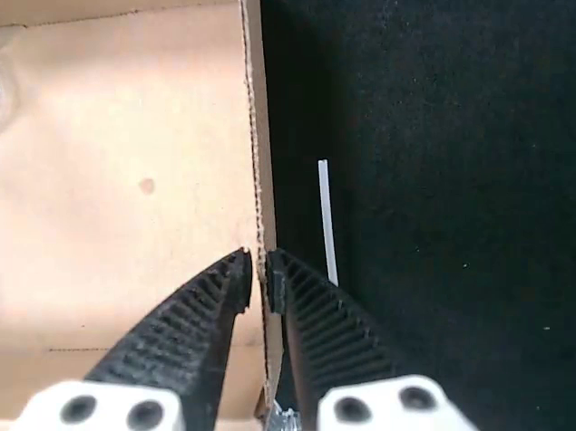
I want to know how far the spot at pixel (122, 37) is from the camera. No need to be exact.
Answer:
18 cm
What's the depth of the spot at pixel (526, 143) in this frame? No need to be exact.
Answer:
16 cm
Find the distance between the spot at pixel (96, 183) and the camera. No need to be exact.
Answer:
18 cm
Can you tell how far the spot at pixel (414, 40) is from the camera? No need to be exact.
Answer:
16 cm
